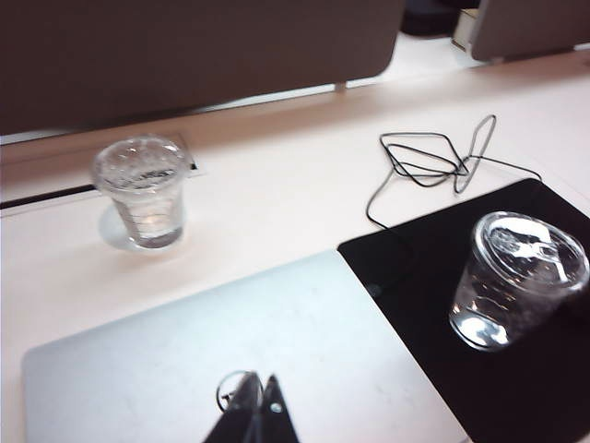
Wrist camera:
What is the distance that the fingertips are from the cup lid @ (537, 257)?
A: 20.7 centimetres
B: 12.6 centimetres
C: 34.1 centimetres

C

